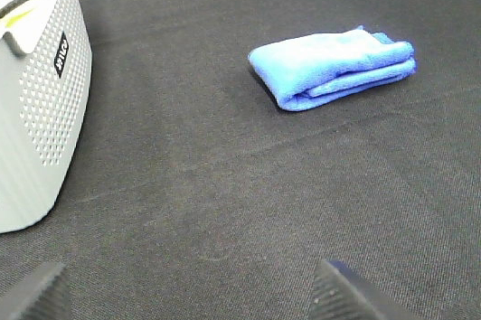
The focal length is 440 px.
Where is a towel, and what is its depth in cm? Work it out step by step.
Pixel: (313, 70)
Edges: (265, 82), (411, 46)
Size in pixels = √((411 − 265)² + (82 − 46)²) = 150 px
True size ≈ 16.5 cm
Distance = focal length × true size ÷ size in pixels = 440 × 16.5 ÷ 150 = 48.4 cm
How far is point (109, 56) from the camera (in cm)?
63.6
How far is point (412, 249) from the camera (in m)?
0.40
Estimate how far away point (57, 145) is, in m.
0.45
